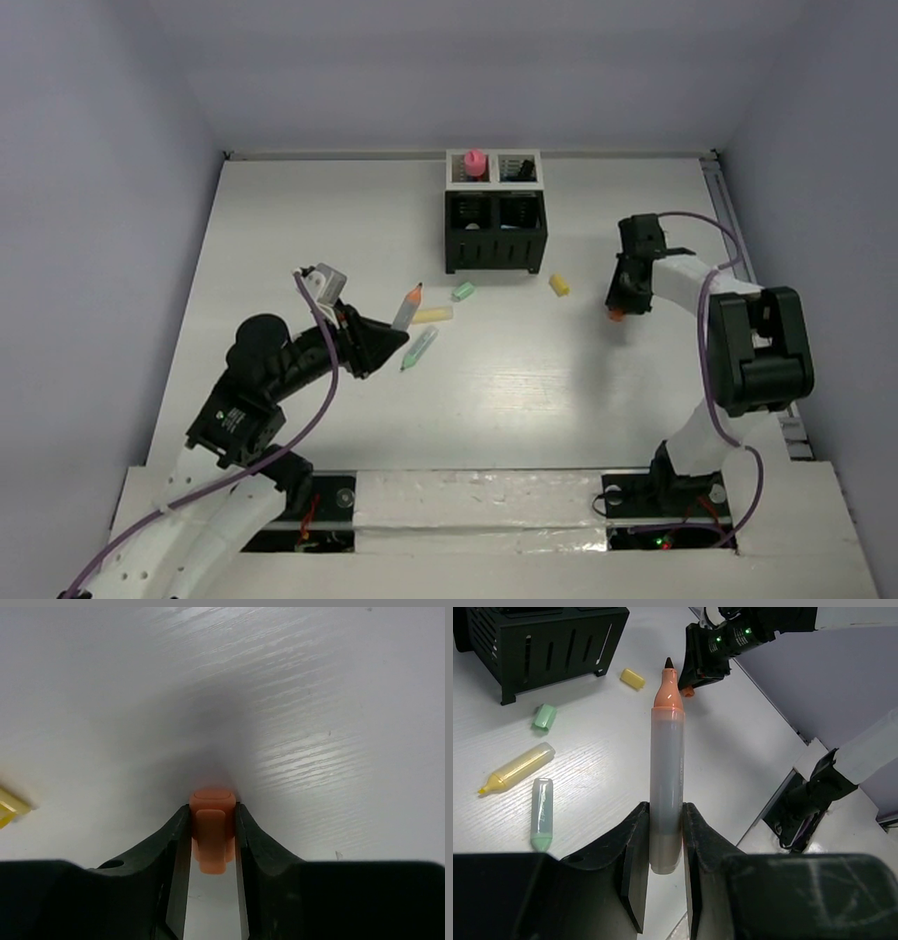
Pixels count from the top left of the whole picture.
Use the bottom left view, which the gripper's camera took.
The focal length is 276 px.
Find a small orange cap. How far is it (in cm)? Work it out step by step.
Location: (212, 829)
Opposite edges: (212, 787), (212, 874)
Size in the image = 874 − 787 = 87 px
Real size ≈ 4.7 cm
Depth = focal length × real size / size in the image = 276 × 4.7 / 87 = 14.9 cm
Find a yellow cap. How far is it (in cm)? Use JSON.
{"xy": [10, 803], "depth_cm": 14.3}
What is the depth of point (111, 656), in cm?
12.1
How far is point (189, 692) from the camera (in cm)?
12.8
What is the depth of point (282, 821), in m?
0.157
